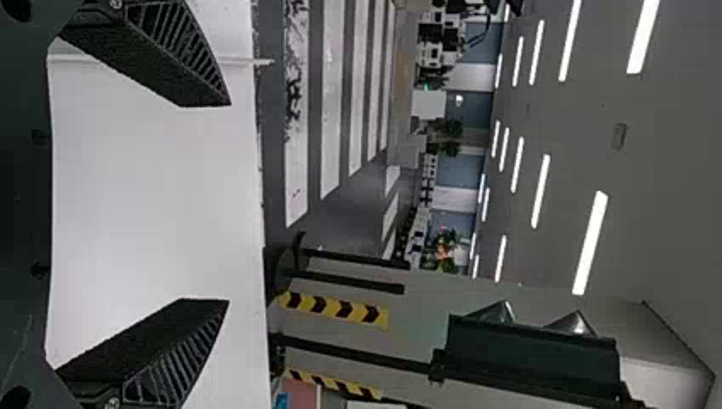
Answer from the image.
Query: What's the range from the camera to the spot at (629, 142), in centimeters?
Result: About 337.7 centimeters.
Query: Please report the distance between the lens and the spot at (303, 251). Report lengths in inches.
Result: About 117.6 inches.
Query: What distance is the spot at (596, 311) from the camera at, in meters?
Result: About 2.691 meters.
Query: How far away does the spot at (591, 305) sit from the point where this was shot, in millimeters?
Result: About 2757 millimeters.
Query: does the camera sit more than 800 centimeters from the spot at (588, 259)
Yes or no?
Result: No.
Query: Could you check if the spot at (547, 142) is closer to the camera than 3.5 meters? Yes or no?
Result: No.
